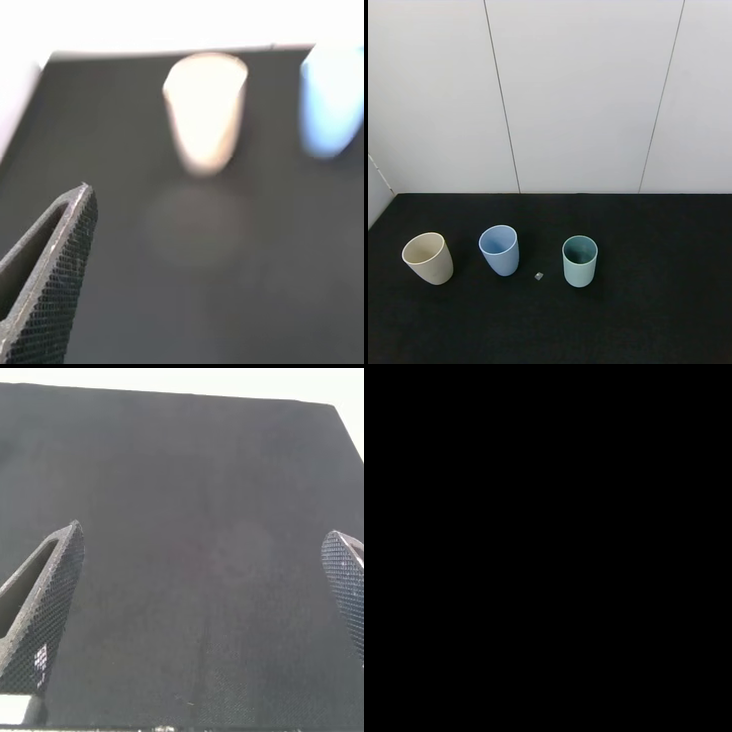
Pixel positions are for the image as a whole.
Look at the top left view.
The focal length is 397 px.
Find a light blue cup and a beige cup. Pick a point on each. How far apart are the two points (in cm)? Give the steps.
Light blue cup: pixel (341, 98), depth ≈ 40.6 cm
Beige cup: pixel (205, 108), depth ≈ 38.7 cm
Difference across the image ≈ 14.1 cm
Depth difference = 40.6 - 38.7 = 1.9 cm
Distance = √(difference across the image² + depth difference²) = √(14.1² + 1.9²) = 14.2 cm
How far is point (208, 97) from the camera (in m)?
0.446
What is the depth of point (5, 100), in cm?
53.6
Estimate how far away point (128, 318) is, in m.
0.342
